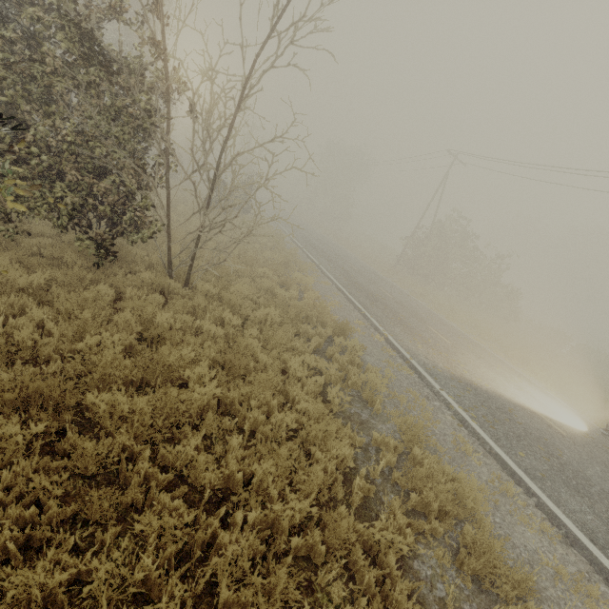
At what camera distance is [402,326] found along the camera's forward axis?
1284 centimetres

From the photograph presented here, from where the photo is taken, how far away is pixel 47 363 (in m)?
4.76

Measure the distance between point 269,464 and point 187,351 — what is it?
8.37 ft

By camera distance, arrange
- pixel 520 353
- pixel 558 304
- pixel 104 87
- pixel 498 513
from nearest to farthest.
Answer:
pixel 498 513, pixel 104 87, pixel 520 353, pixel 558 304

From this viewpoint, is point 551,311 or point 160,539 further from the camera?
point 551,311

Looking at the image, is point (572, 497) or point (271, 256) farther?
point (271, 256)

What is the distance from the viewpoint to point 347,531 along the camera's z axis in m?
3.55

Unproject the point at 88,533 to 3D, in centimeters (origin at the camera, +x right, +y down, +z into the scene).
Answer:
(-216, 230, 306)

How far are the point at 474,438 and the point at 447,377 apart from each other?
2.61m

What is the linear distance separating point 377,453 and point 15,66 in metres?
9.15

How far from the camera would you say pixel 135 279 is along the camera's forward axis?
25.5 feet

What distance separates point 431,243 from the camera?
27.7m

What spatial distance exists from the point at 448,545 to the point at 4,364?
6673 millimetres

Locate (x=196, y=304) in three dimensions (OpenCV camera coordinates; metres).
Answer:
(-2.67, 0.01, 7.52)

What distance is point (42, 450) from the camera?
3.60 meters

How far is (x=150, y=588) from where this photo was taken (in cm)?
280

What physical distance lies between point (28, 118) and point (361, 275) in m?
17.0

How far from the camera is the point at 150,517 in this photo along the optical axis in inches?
115

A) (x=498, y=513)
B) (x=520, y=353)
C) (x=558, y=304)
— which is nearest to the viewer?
(x=498, y=513)

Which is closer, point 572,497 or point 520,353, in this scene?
point 572,497

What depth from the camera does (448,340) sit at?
13.5m

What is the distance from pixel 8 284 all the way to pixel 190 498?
5163 mm
